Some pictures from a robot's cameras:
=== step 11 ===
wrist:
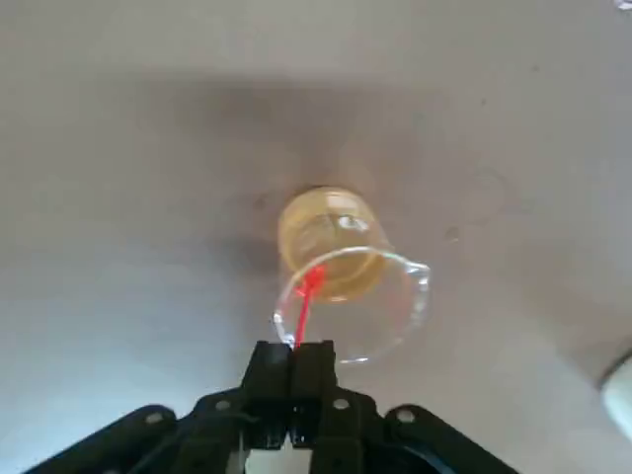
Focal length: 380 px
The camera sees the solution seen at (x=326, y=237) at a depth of 201 millimetres.
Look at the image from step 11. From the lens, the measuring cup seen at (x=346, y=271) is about 262 millimetres away.
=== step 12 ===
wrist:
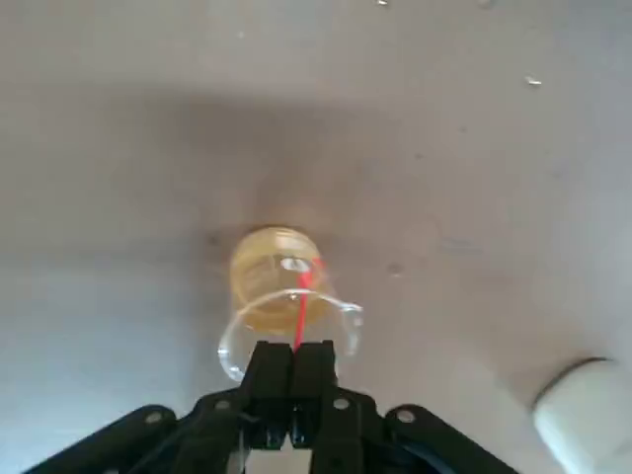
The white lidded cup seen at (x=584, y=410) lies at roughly 393 millimetres from the camera.
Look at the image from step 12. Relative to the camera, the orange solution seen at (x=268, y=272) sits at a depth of 228 millimetres.
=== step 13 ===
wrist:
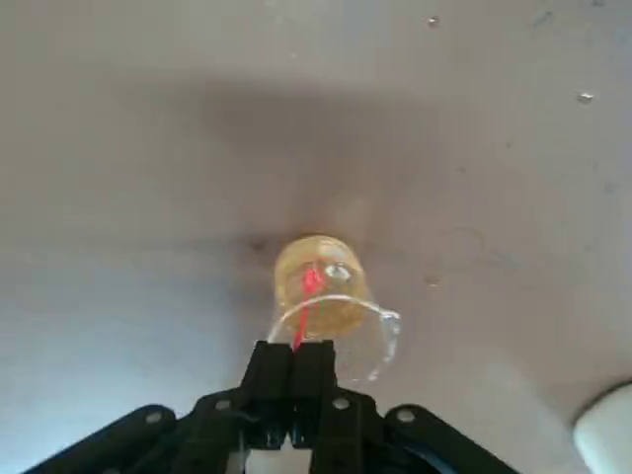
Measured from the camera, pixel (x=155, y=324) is 327 millimetres away.
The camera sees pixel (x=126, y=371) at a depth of 348 millimetres.
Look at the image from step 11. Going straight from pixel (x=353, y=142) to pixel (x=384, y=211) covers 57 millimetres.
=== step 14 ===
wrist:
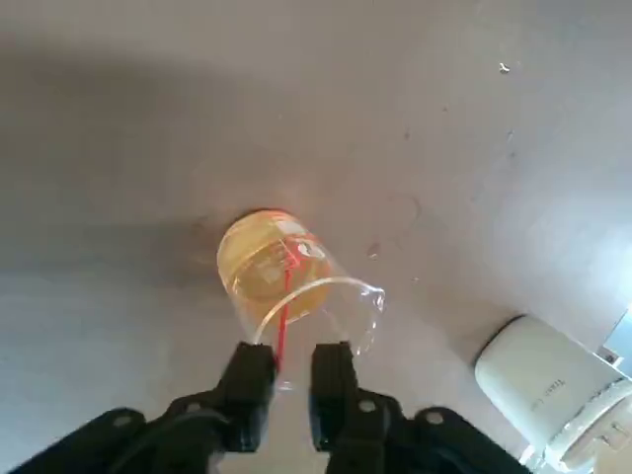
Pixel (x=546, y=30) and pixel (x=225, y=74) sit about 250 millimetres from each other.
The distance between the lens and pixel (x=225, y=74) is 213 millimetres.
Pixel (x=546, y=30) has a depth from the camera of 291 millimetres.
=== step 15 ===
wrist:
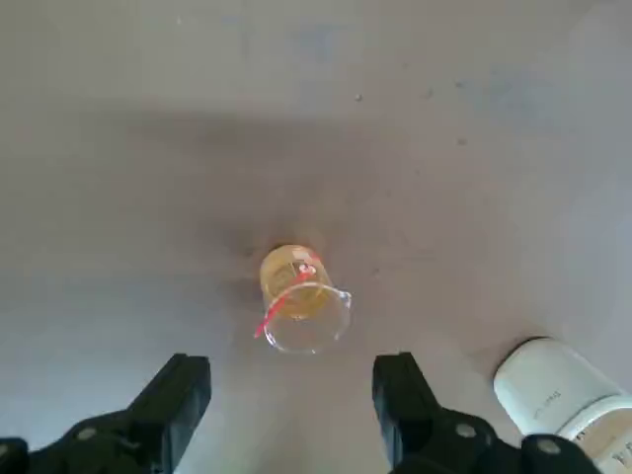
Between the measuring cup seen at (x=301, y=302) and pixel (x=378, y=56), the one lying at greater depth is the measuring cup seen at (x=301, y=302).
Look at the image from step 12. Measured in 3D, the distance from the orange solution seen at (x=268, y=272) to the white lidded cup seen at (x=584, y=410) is 383 millimetres.
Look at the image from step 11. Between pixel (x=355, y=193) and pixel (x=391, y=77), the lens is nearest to pixel (x=391, y=77).
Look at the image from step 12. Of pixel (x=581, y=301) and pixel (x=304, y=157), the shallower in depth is pixel (x=304, y=157).
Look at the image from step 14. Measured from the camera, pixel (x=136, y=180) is 220 millimetres away.
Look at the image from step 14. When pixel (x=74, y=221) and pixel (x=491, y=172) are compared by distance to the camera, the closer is pixel (x=74, y=221).
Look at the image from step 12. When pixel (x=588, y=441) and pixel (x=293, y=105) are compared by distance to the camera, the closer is pixel (x=293, y=105).
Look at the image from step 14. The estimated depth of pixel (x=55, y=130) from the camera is 192 millimetres.
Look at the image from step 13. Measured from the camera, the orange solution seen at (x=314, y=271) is 245 millimetres away.
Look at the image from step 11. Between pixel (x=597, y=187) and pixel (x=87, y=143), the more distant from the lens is pixel (x=597, y=187).
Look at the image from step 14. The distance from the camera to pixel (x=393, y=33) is 241 millimetres.
